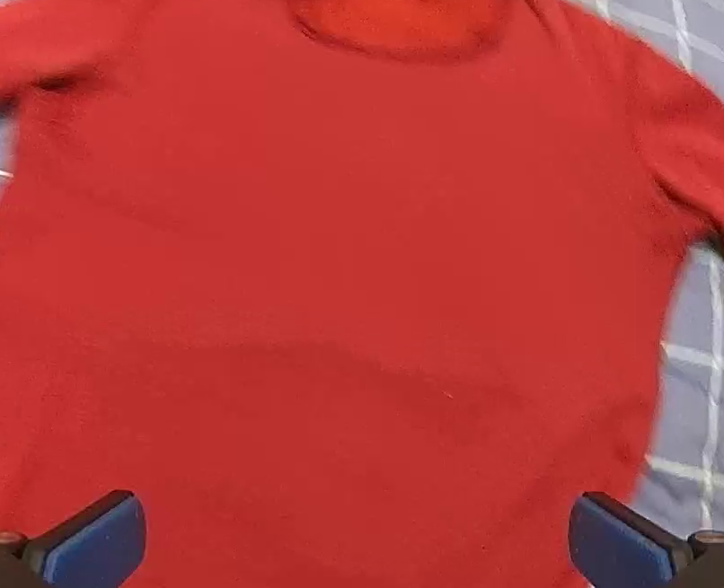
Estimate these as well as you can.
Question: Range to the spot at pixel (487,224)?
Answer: 36.4 centimetres

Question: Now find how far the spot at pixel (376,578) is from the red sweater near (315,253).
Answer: 16.9 centimetres

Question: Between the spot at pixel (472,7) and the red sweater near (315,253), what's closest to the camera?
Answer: The red sweater near (315,253)

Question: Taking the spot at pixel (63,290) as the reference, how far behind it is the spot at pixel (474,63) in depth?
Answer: 7.6 centimetres

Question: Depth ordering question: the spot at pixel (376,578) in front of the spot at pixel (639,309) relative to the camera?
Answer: Yes

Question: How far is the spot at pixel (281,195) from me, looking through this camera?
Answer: 36.7 centimetres

